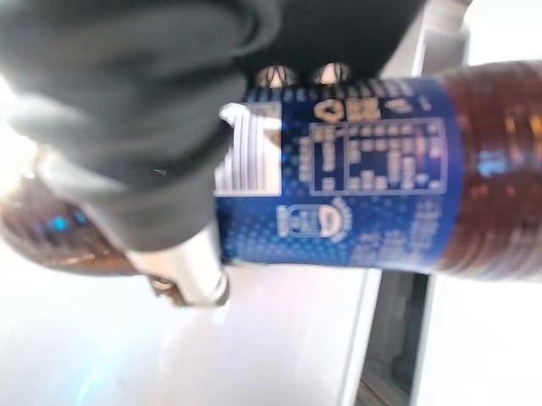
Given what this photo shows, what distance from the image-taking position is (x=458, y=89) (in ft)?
0.225

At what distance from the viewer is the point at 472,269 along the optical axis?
2.91 inches

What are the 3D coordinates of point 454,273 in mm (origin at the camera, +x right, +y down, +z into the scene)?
(57, 17, 78)

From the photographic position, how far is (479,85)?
2.63 inches

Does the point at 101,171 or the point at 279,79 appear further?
the point at 279,79

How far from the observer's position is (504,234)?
6.5 cm

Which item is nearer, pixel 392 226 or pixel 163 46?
pixel 163 46

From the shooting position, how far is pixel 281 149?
0.230 ft

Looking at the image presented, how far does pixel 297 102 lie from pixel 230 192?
31 mm

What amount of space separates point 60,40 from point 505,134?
0.284 ft

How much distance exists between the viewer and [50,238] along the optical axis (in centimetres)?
7.9

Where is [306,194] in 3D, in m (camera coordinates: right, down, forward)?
(0.013, -0.006, 0.072)

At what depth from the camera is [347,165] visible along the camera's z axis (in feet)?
0.244

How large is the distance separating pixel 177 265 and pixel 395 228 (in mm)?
57

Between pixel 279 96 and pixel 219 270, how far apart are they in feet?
0.175

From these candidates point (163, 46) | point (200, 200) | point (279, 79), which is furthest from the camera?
point (279, 79)

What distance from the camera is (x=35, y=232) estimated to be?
78 mm

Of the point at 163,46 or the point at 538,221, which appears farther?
the point at 538,221

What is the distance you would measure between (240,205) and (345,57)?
0.172 ft

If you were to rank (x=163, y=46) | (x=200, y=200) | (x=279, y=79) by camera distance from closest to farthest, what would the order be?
(x=163, y=46) → (x=200, y=200) → (x=279, y=79)

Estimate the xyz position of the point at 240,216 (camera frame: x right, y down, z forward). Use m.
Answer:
(-0.005, 0.000, 0.075)

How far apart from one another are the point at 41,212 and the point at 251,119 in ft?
0.215

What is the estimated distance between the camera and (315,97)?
7.4 cm
